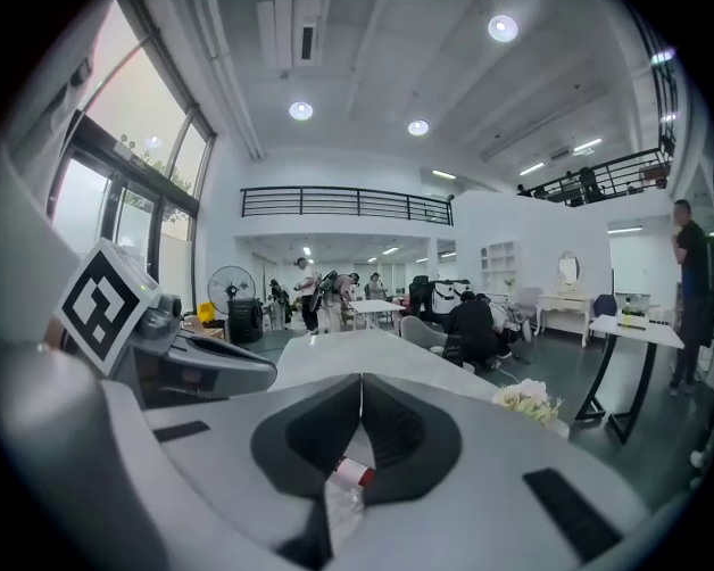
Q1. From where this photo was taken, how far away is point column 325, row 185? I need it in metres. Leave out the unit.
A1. 3.99

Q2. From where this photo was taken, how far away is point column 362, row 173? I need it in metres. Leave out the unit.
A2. 4.16

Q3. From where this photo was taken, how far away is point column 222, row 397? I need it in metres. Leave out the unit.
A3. 0.11

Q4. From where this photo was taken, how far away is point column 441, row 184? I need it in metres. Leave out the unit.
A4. 4.79

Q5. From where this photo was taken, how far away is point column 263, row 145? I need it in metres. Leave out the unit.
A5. 3.48

